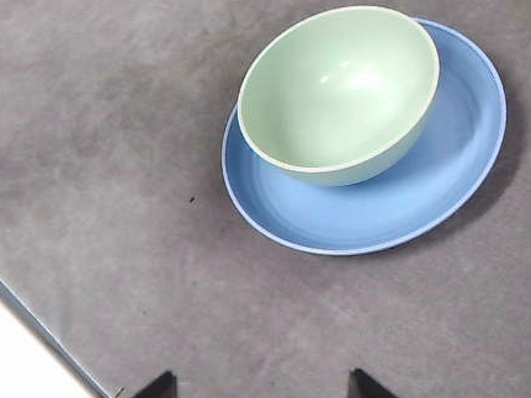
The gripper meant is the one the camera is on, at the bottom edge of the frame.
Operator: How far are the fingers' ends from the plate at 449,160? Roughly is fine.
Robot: 12 in
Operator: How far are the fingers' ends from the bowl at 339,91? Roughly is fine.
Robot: 13 in
